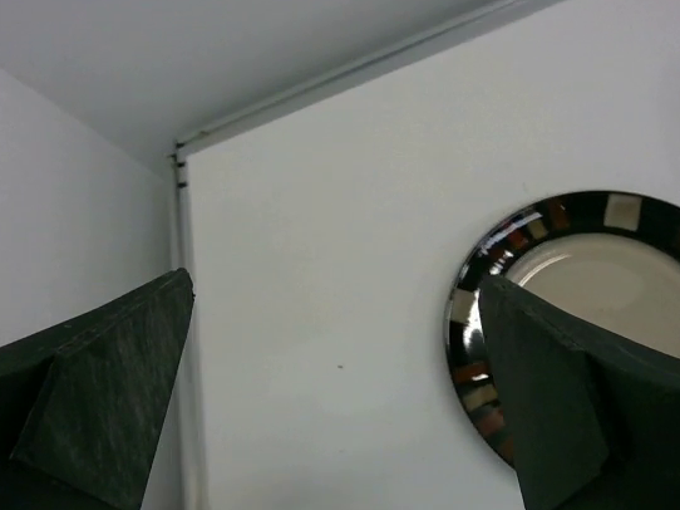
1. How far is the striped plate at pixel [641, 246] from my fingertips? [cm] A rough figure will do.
About 31 centimeters.
